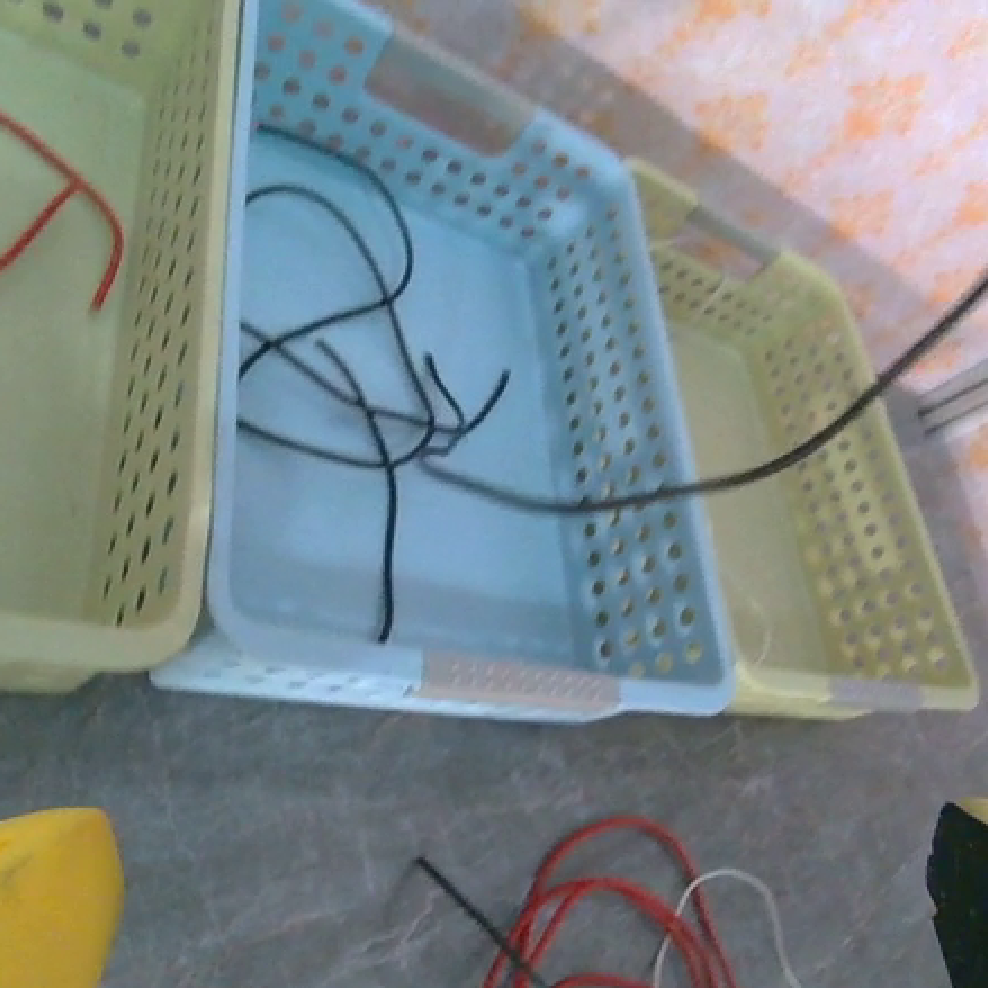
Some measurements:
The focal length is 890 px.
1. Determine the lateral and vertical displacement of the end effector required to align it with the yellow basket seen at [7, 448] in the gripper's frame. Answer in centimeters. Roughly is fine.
Left 17 cm, then down 3 cm
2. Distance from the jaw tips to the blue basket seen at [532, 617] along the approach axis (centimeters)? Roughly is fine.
About 28 cm
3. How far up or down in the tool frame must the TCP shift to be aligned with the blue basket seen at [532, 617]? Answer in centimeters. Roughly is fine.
Down 14 cm
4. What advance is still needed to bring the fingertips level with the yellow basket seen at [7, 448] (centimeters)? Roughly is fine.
About 20 cm
